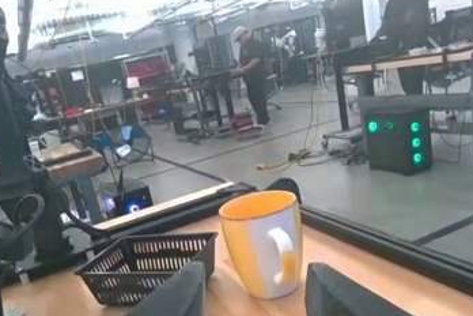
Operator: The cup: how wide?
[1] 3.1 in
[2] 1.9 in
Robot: [1]
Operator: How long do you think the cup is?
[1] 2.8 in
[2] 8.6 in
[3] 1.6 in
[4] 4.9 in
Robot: [4]
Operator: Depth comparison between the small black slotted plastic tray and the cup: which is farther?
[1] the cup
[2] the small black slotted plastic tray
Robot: [2]
